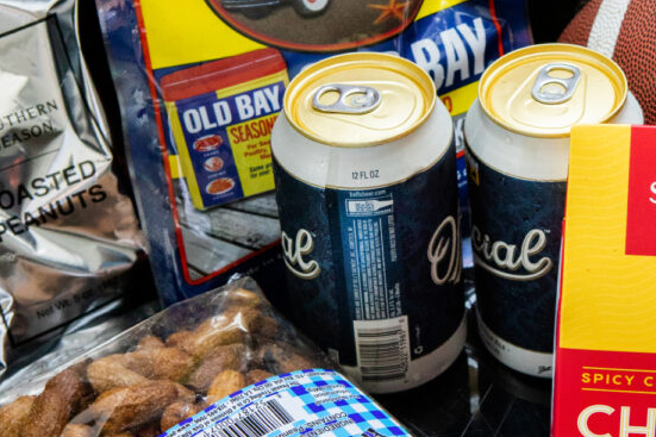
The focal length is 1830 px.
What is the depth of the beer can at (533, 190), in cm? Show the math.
Edge pixels: (598, 52), (489, 351)
True size ≈ 11.2 cm
Size in pixels = √((598 - 489)² + (351 - 52)²) = 318 px
Distance from the camera = focal length × true size / size in pixels = 1830 × 11.2 / 318 = 64.5 cm
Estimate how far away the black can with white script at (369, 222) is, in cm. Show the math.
Edge pixels: (349, 52), (384, 394)
True size ≈ 12.0 cm
Size in pixels = √((384 - 349)² + (394 - 52)²) = 344 px
Distance from the camera = focal length × true size / size in pixels = 1830 × 12.0 / 344 = 63.8 cm
